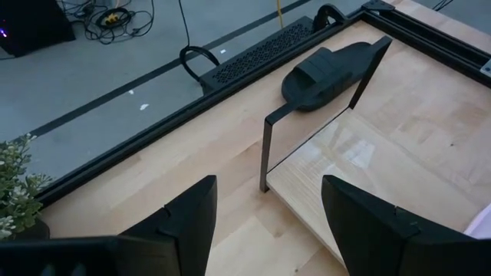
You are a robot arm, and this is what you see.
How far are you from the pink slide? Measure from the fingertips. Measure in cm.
35.5 cm.
